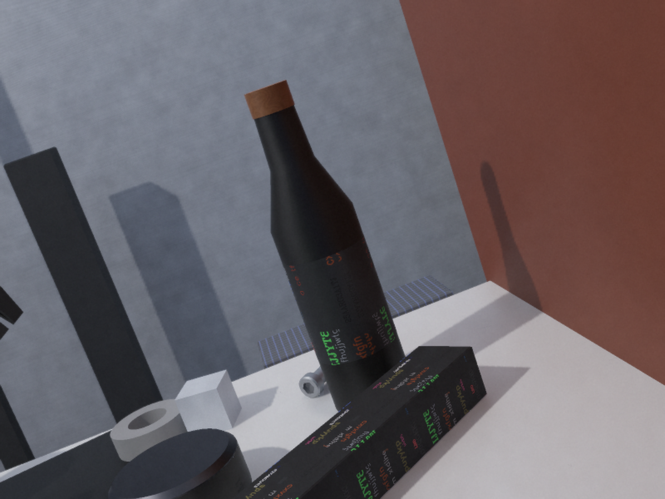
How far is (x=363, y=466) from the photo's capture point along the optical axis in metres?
0.45

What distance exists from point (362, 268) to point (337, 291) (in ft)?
0.08

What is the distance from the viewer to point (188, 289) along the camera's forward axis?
2842 millimetres

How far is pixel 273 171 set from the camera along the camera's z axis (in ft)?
1.80

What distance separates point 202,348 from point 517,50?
2.50 metres

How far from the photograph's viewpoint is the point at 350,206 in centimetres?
55.5

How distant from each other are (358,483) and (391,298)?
161.8 centimetres

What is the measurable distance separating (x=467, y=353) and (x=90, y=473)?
0.31 meters

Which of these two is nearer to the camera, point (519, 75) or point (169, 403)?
point (519, 75)

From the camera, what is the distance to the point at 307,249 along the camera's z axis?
0.54m

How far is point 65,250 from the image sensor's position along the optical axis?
7.329 feet

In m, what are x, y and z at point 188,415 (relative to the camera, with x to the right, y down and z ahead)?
(-0.109, 0.126, 0.626)

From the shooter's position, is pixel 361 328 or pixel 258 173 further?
pixel 258 173

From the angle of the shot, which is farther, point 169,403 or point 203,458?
point 169,403

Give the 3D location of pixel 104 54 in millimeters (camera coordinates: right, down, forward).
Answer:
(-737, -630, 2662)

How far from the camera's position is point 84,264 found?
7.379ft

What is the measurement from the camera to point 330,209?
1.779ft

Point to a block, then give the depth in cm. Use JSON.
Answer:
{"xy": [209, 402], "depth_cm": 62.1}
